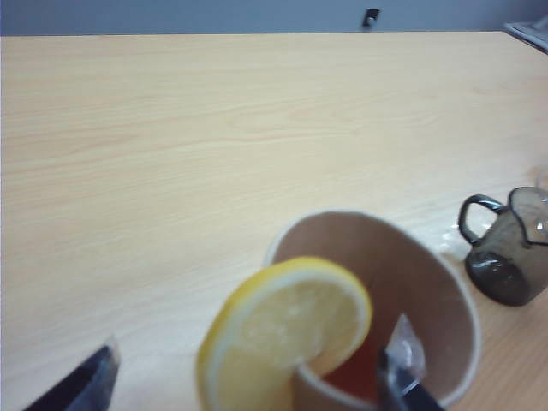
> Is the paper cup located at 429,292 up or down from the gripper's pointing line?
down
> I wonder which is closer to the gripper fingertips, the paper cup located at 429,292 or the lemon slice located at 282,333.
lemon slice
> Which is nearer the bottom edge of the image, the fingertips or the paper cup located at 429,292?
the fingertips
